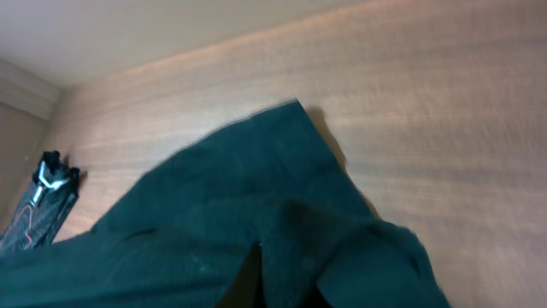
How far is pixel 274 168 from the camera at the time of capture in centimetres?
31.0

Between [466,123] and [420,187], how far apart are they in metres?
0.071

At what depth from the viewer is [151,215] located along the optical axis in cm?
37.2

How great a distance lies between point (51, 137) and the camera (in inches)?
28.99

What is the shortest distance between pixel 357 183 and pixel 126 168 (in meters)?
0.410

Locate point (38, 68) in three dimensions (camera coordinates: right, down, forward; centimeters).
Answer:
(-61.9, -22.4, 73.3)

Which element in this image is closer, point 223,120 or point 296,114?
point 296,114

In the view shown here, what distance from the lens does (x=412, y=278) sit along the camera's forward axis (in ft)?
0.672

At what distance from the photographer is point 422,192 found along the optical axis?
246mm

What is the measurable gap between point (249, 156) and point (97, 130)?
46.1 cm

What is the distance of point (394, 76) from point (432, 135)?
0.262ft

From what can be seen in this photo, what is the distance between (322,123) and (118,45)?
0.475 metres

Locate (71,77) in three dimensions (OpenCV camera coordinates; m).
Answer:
(-0.545, -0.206, 0.749)

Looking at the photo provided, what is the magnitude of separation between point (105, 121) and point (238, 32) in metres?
0.370

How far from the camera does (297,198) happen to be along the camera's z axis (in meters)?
0.279

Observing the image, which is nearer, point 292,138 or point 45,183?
point 292,138

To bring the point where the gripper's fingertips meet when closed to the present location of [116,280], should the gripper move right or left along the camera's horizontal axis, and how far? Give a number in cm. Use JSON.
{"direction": "left", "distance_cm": 17.5}

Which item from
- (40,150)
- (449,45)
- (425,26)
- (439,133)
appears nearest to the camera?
(439,133)

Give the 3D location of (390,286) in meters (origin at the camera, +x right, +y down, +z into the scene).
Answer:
(0.089, 0.099, 0.205)

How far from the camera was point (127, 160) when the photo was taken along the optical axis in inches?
20.01

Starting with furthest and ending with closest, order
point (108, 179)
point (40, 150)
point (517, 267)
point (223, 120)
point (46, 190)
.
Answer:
point (40, 150) → point (46, 190) → point (108, 179) → point (223, 120) → point (517, 267)

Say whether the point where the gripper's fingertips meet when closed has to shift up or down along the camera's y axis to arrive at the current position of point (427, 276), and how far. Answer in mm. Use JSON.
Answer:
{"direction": "down", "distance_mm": 60}

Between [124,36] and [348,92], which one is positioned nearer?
[348,92]

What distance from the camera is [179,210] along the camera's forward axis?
0.352m

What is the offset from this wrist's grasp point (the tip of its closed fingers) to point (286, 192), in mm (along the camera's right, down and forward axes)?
(16, 7, 193)

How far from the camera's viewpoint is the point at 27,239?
555 millimetres

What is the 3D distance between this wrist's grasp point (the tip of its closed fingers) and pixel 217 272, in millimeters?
196
